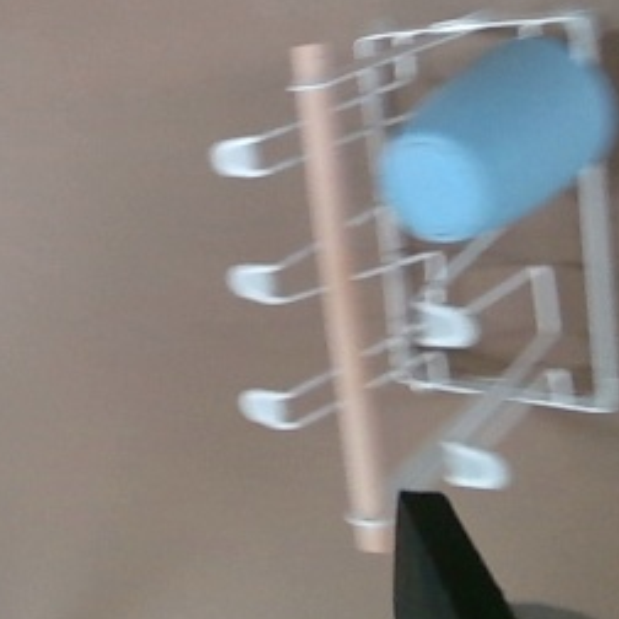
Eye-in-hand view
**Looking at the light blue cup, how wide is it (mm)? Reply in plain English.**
About 71 millimeters across.

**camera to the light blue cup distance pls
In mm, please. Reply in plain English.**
About 410 millimeters.

